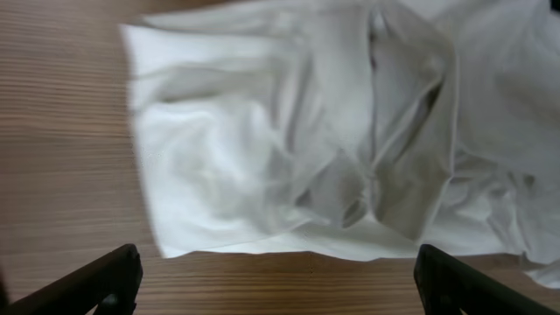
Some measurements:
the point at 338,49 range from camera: 18.0 cm
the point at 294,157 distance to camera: 20.2 cm
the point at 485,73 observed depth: 19.6 cm
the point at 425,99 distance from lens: 19.7 cm
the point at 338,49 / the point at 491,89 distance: 11.8 cm
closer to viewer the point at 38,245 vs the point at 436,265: the point at 436,265
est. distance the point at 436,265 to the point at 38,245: 26.6 cm
